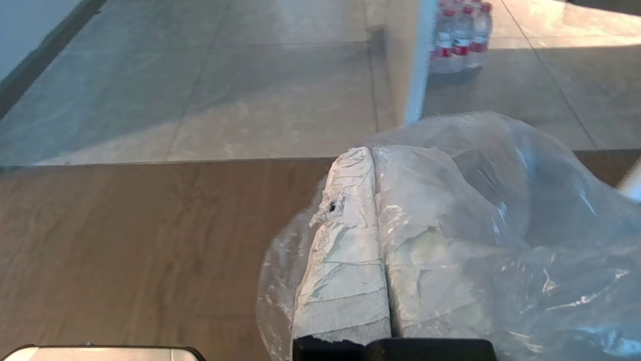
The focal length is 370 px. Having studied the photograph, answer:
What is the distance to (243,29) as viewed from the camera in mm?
1533

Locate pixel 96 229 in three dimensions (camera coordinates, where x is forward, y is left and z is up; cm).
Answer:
(93.1, 54.6, -11.9)

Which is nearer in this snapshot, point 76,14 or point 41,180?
point 41,180

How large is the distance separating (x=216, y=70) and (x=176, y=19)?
19.21 inches

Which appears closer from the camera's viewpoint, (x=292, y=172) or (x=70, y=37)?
(x=292, y=172)

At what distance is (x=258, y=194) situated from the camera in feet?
3.17

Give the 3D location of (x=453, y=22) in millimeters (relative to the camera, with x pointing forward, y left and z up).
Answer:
(1154, -420, 501)

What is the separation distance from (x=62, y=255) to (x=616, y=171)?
140.8cm

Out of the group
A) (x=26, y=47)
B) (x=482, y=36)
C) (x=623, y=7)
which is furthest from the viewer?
(x=623, y=7)

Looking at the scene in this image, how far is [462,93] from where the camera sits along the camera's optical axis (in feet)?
3.90

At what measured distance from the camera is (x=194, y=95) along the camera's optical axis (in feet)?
4.14

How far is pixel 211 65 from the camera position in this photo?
1372 millimetres

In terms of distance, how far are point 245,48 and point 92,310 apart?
102.7 cm

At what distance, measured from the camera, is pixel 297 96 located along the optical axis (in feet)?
4.01

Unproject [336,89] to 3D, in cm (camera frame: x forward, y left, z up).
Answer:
(123.4, -5.2, 30.1)

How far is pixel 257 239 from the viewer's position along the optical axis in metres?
0.88

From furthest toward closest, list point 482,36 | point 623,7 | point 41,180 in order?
point 623,7 → point 482,36 → point 41,180

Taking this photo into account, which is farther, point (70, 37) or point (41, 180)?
point (70, 37)

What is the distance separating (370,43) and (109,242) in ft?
3.58

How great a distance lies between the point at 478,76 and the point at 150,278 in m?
1.16

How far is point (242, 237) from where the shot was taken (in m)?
0.89

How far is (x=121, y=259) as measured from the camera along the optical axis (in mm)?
871

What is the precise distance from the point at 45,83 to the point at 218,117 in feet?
2.30
